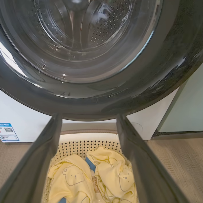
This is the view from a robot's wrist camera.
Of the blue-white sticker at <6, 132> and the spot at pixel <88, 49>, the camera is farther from the blue-white sticker at <6, 132>.
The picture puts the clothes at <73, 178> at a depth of 15.8 in.
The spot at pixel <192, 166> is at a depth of 22.1 in.
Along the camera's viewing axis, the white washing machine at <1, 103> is 15.6 in out.
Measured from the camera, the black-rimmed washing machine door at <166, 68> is 12.6 in away.
